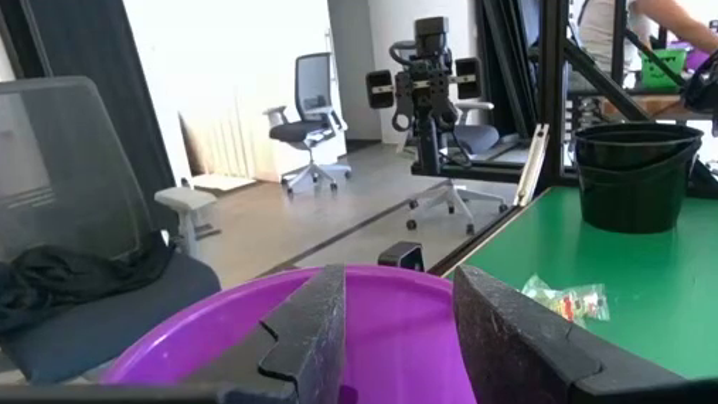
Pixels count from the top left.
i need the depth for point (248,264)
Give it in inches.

~100.3 in.

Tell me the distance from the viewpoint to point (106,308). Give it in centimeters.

~96.7 cm.

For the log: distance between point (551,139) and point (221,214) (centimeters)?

~301.2 cm.

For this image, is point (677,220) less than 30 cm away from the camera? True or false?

False.

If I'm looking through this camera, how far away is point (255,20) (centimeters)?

~407.3 cm.

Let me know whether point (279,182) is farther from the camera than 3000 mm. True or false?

True.

